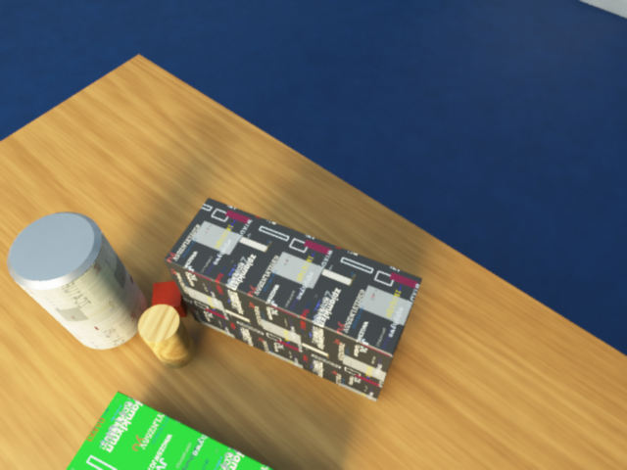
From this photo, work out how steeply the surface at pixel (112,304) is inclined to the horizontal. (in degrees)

90

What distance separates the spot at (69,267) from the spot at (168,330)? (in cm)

8.5

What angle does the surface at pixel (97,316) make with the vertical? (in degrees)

0

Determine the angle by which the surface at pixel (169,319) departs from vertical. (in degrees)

90

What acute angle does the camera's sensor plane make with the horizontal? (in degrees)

33

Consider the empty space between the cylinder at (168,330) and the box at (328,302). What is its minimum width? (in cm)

1.5

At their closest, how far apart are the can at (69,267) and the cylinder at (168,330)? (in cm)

2.5

